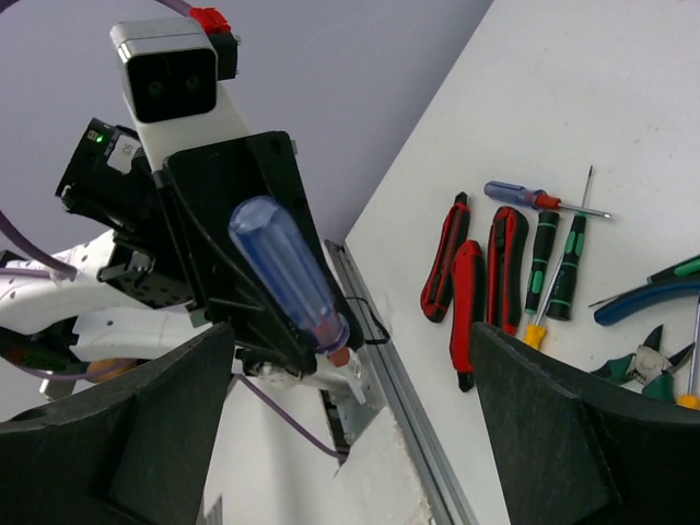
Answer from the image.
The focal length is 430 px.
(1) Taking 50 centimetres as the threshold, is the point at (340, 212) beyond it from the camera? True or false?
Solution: true
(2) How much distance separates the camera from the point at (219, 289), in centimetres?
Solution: The camera is 23 centimetres from the point at (219, 289).
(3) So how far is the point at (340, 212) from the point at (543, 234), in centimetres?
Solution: 45 centimetres
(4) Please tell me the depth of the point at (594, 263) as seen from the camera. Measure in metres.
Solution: I'd say 0.36 metres.
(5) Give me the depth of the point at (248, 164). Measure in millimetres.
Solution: That's 218 millimetres.
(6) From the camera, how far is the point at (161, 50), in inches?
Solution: Estimated at 7 inches.
